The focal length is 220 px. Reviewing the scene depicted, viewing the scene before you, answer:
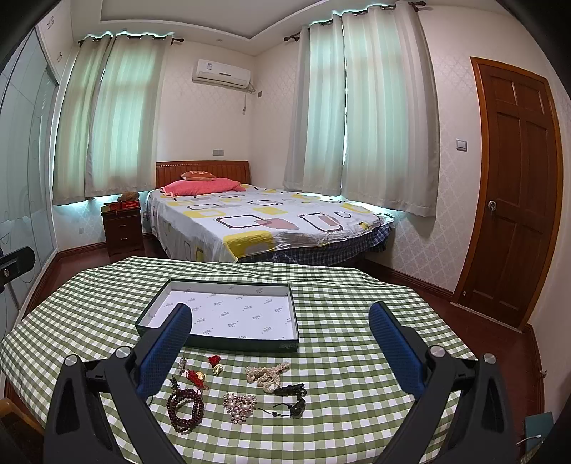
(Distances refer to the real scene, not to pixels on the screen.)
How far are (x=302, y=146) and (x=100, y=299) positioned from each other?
2.239 meters

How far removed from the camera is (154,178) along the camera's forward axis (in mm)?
2199

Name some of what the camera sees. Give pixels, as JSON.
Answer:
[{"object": "pearl strand", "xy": [268, 373]}, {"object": "wooden door", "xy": [513, 193]}, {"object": "black cord", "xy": [290, 391]}]

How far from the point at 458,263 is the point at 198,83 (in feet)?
11.590

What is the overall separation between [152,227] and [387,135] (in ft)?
7.720

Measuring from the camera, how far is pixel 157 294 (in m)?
0.474

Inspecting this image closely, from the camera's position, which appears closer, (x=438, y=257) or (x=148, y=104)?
(x=438, y=257)

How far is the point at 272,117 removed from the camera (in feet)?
8.426

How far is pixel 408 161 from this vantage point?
1389 mm

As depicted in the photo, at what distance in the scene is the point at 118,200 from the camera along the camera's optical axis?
1905 mm

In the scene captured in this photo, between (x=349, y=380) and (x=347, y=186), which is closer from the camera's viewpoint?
(x=349, y=380)

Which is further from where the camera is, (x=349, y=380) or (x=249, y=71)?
(x=249, y=71)

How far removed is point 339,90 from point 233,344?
7.318 feet

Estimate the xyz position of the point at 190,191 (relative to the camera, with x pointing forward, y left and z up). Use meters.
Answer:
(2.150, 0.937, 0.576)

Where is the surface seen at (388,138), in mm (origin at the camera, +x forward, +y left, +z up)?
(1441, -884, 858)

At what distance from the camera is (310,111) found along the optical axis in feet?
6.331

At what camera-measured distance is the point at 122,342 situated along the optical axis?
33.4cm

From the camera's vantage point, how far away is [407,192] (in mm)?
1467
